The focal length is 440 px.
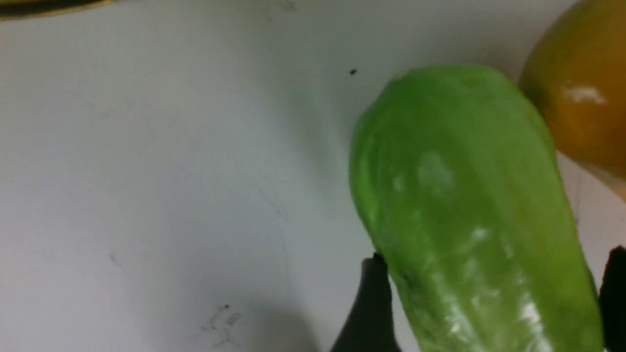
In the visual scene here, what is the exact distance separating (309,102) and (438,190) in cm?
5.8

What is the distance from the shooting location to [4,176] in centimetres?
13.4

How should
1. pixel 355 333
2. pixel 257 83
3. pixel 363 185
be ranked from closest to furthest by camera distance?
pixel 355 333 < pixel 363 185 < pixel 257 83

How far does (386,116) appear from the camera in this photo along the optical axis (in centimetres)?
11.0

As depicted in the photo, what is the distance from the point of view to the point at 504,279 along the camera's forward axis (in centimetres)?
9.5

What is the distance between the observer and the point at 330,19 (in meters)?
0.137

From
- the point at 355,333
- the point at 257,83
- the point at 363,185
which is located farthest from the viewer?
the point at 257,83

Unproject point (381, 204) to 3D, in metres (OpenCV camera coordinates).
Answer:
(0.015, 0.005, 0.109)

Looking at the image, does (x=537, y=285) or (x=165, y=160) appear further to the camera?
(x=165, y=160)

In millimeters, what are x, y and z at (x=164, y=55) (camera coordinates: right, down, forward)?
(-47, -39, 134)

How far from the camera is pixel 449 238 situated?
0.323 ft

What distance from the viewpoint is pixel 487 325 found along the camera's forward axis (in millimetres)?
98

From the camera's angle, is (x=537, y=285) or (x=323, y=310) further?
(x=323, y=310)

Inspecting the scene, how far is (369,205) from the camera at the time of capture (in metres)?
0.114

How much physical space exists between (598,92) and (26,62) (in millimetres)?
156

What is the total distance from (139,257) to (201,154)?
0.039 m

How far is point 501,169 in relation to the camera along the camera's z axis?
0.320ft

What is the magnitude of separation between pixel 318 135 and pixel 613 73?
8.0cm

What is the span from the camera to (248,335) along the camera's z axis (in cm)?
15.2

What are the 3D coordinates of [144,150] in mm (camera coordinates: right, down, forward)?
(-55, -10, 138)

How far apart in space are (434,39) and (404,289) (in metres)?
0.080

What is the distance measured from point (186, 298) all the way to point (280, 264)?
0.033m

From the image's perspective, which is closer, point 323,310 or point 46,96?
point 46,96
